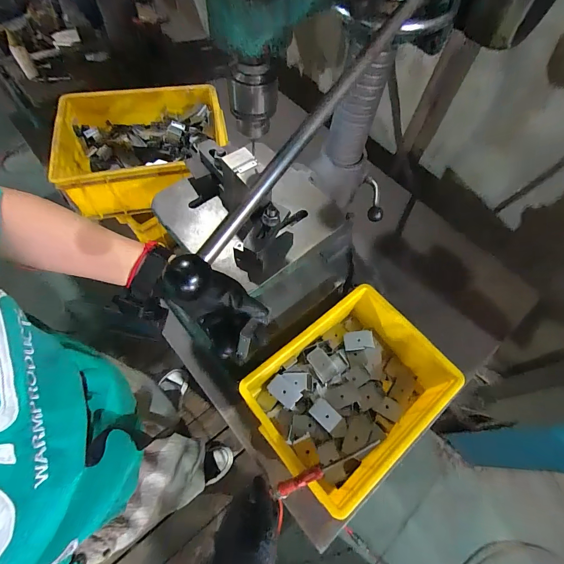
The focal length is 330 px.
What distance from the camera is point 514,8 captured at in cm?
43.3

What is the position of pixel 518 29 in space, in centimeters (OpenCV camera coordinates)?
(33.7, -35.8, 46.4)

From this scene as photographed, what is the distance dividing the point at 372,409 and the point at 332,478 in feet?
0.478

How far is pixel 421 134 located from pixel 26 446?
1297 mm

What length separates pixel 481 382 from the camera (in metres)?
1.404

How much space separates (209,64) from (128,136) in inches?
27.79

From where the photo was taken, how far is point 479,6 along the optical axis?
447 mm

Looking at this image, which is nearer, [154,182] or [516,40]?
[516,40]

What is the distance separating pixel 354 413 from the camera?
0.636m

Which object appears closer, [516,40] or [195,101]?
[516,40]

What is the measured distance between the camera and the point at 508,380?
1.274m

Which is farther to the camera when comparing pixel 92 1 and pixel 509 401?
pixel 509 401

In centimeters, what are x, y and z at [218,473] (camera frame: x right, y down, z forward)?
(-21.9, 65.7, 111.9)

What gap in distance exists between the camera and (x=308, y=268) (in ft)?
2.390

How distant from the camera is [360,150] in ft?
1.973

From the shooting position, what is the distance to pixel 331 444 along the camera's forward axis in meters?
0.613

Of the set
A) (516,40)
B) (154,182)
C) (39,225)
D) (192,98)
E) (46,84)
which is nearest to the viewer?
(39,225)

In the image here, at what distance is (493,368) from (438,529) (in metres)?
0.674

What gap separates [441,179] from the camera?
1.204m

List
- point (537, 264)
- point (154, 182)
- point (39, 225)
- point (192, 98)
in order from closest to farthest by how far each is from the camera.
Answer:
point (39, 225), point (154, 182), point (192, 98), point (537, 264)

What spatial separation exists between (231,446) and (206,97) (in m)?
1.112

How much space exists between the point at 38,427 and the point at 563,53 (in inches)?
48.77

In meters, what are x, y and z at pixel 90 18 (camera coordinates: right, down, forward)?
(-0.641, -0.883, 1.096)
